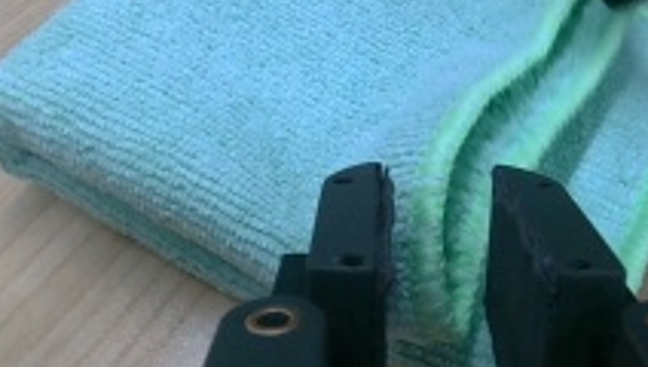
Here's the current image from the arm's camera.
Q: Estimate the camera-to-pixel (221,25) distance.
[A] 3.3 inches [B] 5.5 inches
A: B
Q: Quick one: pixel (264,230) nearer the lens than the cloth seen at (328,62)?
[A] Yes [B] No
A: A
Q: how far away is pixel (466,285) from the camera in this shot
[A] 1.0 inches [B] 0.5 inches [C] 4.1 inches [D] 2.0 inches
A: C
